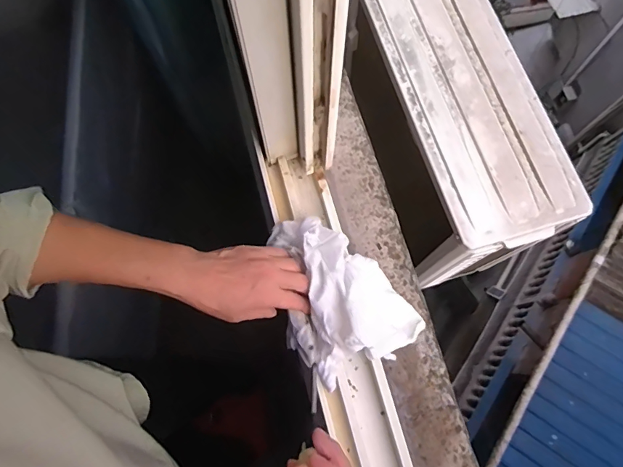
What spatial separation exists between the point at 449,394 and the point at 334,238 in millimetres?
241

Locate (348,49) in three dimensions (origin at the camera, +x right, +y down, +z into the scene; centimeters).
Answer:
(9.6, -47.2, 106.3)

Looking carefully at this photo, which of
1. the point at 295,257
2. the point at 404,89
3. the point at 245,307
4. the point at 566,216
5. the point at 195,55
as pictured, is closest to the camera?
the point at 245,307

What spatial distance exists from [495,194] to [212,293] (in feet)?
1.896

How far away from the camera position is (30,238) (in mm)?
341

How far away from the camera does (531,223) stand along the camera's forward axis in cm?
75.1

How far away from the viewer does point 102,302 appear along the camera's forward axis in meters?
0.898

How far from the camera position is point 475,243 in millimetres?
751

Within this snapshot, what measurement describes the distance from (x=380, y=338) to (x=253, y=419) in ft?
3.059

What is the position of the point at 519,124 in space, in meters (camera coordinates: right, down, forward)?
(0.403, -0.212, 0.803)

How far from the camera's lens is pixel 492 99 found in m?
0.819

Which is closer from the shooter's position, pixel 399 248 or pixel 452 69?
pixel 399 248

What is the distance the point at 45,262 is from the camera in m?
0.368

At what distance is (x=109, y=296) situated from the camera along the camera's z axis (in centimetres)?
90.2

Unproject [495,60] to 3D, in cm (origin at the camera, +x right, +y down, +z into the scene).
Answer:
(37.2, -35.0, 83.8)

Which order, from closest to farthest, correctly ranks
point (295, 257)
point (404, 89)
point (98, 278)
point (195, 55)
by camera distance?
point (98, 278), point (295, 257), point (404, 89), point (195, 55)

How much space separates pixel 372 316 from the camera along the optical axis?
1.587 feet

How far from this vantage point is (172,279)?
397mm

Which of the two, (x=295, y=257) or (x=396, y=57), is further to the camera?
(x=396, y=57)

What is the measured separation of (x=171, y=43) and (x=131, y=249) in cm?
99.3

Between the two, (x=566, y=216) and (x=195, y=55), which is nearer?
(x=566, y=216)

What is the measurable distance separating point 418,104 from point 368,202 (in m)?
0.363

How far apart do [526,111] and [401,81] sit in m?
0.249
